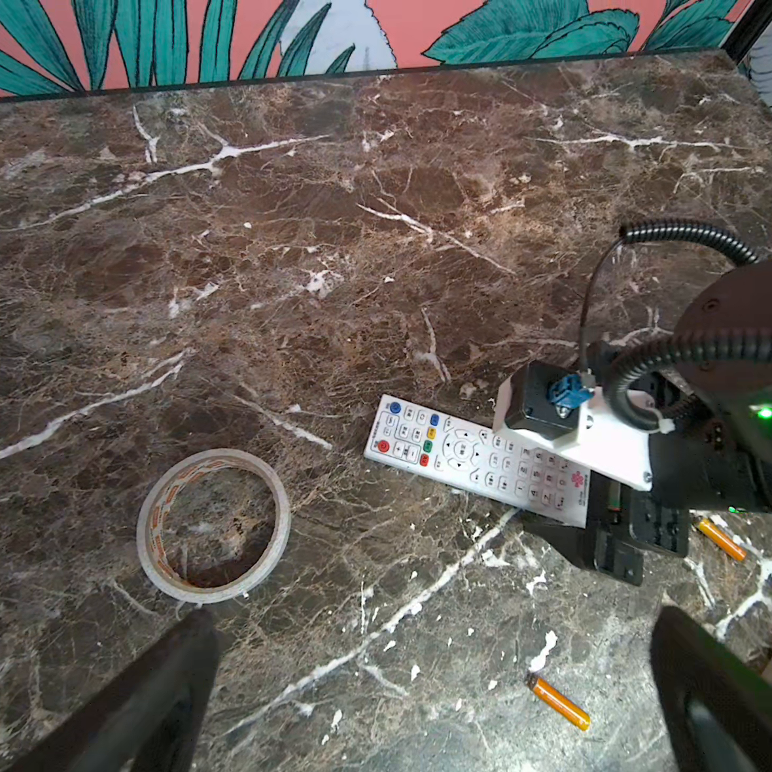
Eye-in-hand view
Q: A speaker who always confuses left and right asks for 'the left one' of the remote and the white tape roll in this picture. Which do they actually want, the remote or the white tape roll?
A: The remote
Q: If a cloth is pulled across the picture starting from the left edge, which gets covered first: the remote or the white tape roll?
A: The white tape roll
